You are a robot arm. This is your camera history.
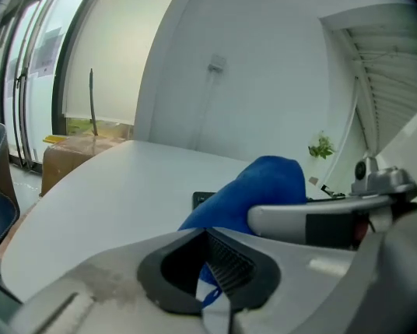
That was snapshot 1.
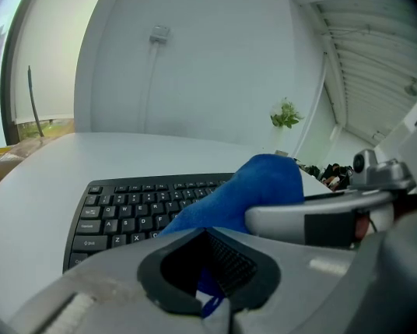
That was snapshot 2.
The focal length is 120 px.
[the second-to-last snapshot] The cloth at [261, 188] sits 97 millimeters from the camera.
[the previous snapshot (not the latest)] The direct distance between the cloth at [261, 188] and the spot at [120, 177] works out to 275 millimeters.
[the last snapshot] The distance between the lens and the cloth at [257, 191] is 98 millimeters.
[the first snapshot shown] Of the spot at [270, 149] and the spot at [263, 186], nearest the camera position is the spot at [263, 186].
